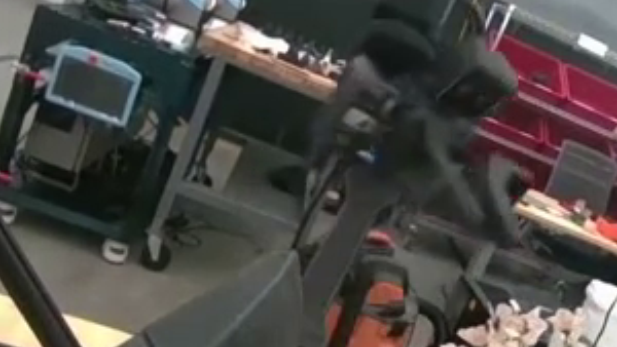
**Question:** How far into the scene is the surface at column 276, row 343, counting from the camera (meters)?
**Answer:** 0.10 m

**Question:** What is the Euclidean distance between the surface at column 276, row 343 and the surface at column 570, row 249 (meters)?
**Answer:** 3.66 m

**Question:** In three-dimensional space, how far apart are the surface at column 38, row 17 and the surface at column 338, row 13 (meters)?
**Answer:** 2.51 m

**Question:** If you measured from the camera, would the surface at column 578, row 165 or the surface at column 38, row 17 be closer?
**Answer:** the surface at column 38, row 17

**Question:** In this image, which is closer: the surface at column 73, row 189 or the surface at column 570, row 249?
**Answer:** the surface at column 73, row 189

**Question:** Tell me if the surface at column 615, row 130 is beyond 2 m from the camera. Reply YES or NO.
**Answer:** YES

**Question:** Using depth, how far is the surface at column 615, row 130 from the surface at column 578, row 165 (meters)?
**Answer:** 0.79 m

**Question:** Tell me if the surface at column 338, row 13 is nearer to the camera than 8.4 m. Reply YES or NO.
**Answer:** YES

